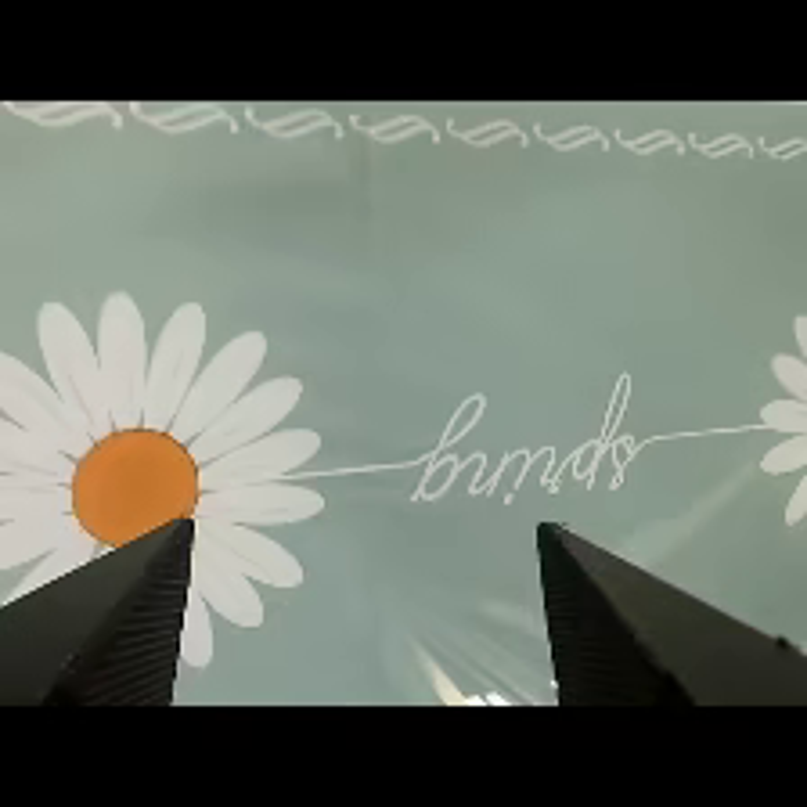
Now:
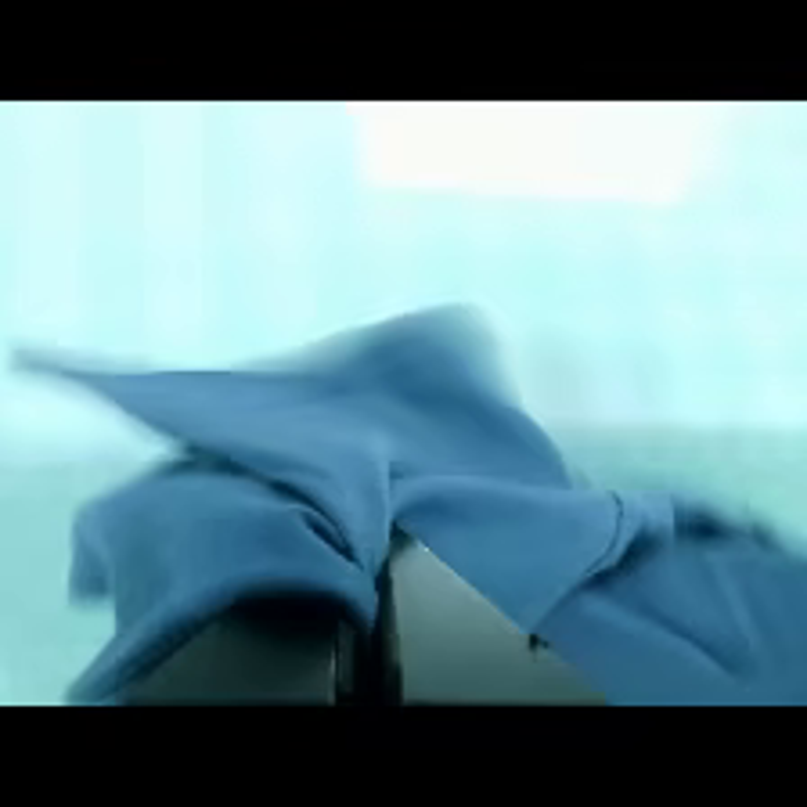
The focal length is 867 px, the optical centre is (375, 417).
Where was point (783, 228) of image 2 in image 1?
out of view
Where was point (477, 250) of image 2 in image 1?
out of view
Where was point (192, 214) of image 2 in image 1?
out of view
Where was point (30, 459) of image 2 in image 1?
out of view
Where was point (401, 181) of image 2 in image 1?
out of view
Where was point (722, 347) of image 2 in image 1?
out of view
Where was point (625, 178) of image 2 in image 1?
out of view
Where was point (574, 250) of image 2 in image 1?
out of view
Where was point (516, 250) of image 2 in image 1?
out of view
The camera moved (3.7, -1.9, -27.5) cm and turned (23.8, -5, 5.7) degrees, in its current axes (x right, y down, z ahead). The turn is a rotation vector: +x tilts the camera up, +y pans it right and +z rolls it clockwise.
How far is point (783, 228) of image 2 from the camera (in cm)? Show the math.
Same point in image 1: out of view, so can't triangulate
Depth by eye ~ 78.7 cm
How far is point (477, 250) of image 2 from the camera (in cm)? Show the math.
Same point in image 1: out of view, so can't triangulate
Depth by eye ~ 67.2 cm
